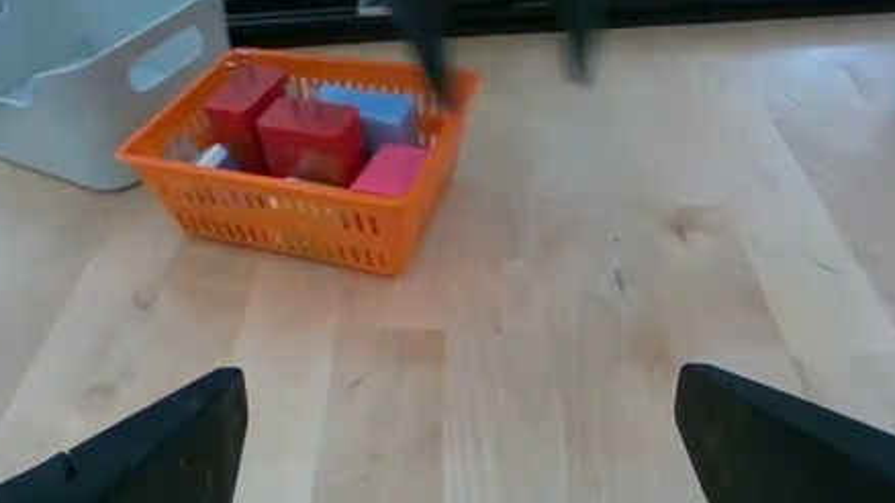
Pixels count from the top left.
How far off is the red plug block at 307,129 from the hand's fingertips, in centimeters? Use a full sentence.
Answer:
Distance from the claw tips to the red plug block at 307,129 is estimated at 23.8cm.
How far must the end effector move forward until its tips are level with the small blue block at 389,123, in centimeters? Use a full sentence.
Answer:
Only counting the approach direction, the small blue block at 389,123 is forward of the fingertip plane by 24.0cm.
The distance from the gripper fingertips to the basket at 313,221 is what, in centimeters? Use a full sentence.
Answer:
The distance from the fingertips to the basket at 313,221 is 20.5cm.
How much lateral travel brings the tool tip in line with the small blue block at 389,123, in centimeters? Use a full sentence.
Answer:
Laterally, the small blue block at 389,123 lies away from the gripper tips by 1.5cm left.
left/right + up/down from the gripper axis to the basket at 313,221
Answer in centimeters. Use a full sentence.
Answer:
The sideways and vertical offset from the gripper's axis to the basket at 313,221 is 5.0cm left and 2.7cm down.
